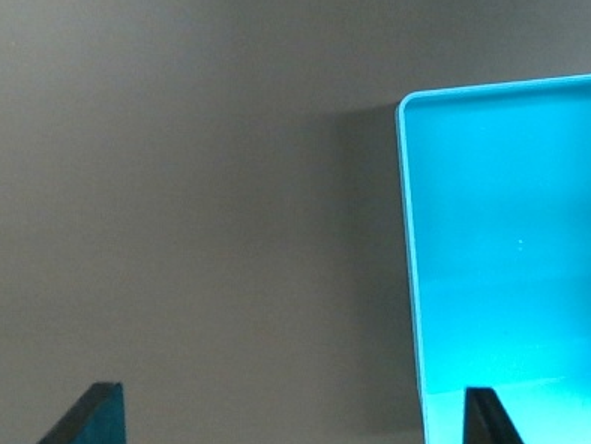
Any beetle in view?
nope
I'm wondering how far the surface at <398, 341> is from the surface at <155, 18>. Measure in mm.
From the surface at <155, 18> to the surface at <398, 341> it is 374 millimeters.
